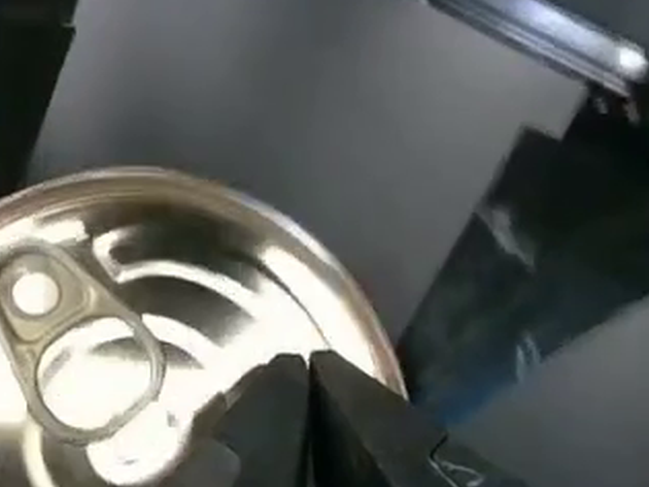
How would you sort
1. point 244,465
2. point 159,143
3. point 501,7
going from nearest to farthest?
point 244,465
point 501,7
point 159,143

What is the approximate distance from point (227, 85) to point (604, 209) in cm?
11.4

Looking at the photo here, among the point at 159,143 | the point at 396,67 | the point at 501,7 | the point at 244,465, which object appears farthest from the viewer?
the point at 396,67

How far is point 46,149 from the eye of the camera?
0.493ft

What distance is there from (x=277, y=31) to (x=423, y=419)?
0.475 feet

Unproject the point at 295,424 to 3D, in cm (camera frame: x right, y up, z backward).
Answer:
(-0.3, -2.1, -7.6)

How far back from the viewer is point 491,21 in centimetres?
9.4

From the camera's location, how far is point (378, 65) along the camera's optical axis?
0.21 m

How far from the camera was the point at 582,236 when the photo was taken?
96 mm

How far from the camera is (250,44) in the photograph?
0.623 ft

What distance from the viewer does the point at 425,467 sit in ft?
0.22

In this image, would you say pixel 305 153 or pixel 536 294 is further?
pixel 305 153

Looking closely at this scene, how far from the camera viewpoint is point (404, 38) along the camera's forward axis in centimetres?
21.9

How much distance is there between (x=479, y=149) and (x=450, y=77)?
26mm

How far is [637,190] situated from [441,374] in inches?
1.61

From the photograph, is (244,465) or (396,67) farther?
(396,67)

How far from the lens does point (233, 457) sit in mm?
67

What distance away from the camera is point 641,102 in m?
0.10

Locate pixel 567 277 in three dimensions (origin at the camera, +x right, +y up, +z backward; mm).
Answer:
(33, -5, -97)

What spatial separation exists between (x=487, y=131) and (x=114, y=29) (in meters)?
0.12

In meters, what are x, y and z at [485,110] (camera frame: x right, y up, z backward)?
(0.051, 0.042, -0.222)

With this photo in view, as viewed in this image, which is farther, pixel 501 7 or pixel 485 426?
pixel 485 426
